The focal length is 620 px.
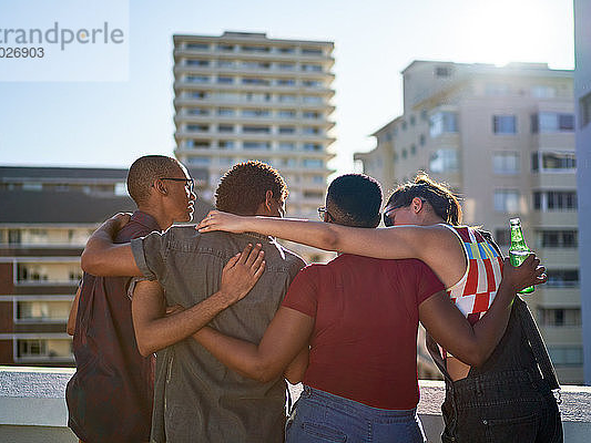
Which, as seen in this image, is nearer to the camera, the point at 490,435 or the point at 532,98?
the point at 490,435

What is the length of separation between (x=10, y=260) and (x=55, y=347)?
5.75m

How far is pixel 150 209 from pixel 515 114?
3412 cm

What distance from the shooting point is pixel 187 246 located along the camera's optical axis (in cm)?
152

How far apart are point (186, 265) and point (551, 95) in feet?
130

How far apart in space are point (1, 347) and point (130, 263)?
123 ft

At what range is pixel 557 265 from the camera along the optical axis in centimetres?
3301

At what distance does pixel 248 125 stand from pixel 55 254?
92.1 ft

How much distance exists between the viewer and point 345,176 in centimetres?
161

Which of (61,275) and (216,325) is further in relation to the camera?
(61,275)

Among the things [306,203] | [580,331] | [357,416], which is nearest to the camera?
[357,416]

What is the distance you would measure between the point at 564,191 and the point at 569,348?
8.27 m

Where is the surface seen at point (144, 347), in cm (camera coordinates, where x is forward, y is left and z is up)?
(152, 37, -31)

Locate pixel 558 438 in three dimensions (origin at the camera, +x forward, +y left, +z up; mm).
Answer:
(1609, -678, -559)

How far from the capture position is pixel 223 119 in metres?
58.5

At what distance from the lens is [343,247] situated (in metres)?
1.50

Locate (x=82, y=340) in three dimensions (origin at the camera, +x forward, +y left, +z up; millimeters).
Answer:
(1752, 598, -335)

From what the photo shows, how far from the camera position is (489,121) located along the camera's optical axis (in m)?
33.0

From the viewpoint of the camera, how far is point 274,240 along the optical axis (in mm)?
1611

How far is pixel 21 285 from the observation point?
34.5 m

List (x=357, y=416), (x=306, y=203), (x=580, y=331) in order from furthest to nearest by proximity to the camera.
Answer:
(x=306, y=203) → (x=580, y=331) → (x=357, y=416)

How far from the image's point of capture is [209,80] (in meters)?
58.7

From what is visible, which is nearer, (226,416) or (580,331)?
(226,416)
